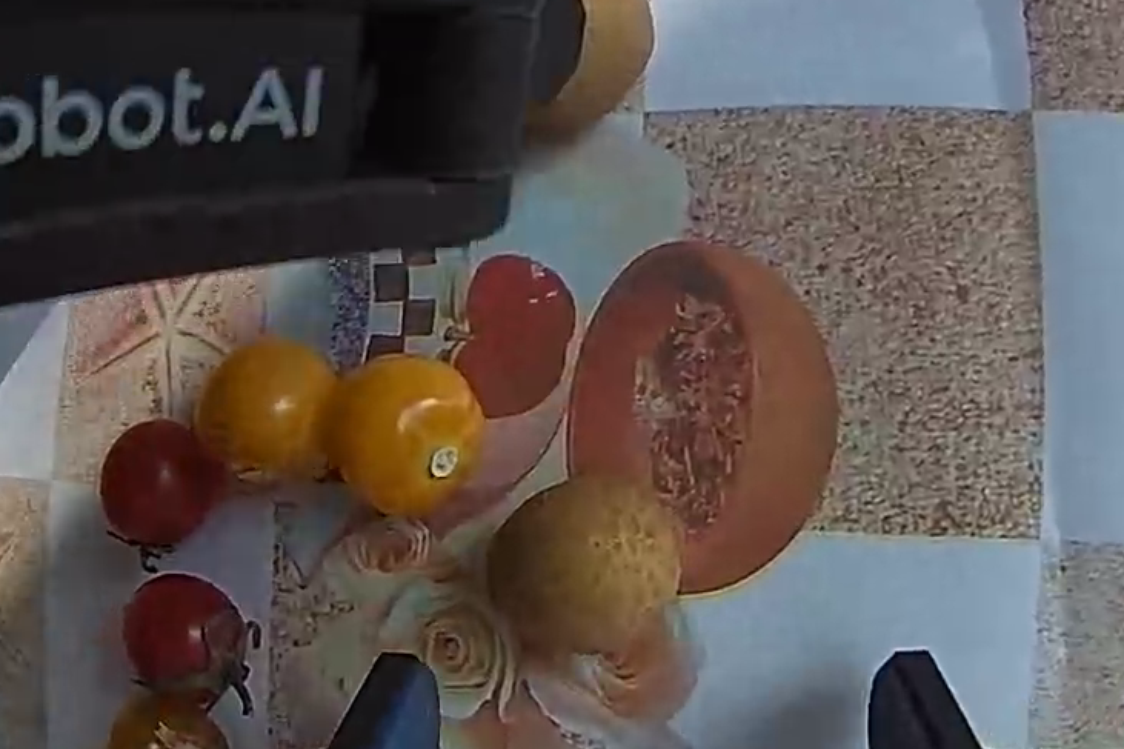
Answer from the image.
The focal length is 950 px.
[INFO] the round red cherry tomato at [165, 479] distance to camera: 15 centimetres
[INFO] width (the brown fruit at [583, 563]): 3 centimetres
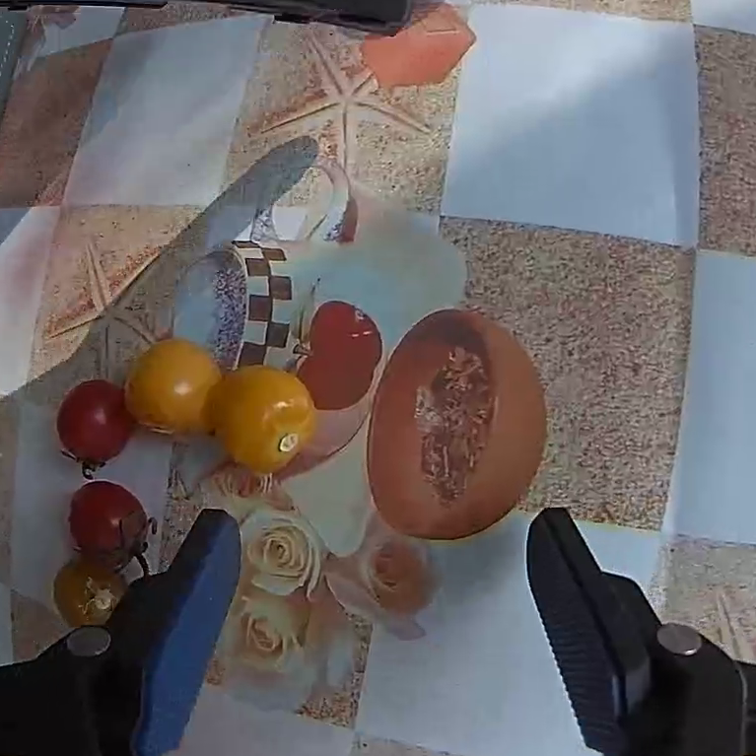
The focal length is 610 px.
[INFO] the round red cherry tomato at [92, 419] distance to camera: 15 centimetres
